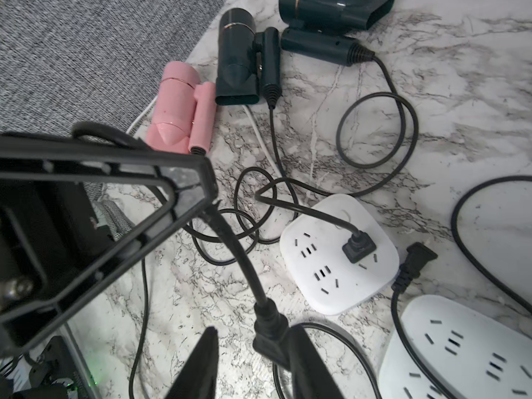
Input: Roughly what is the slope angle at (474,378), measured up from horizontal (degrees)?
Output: 2°.
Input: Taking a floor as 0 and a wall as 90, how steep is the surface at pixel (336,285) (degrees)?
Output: 1°.
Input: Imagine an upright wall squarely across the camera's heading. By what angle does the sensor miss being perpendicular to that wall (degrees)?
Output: 32°.
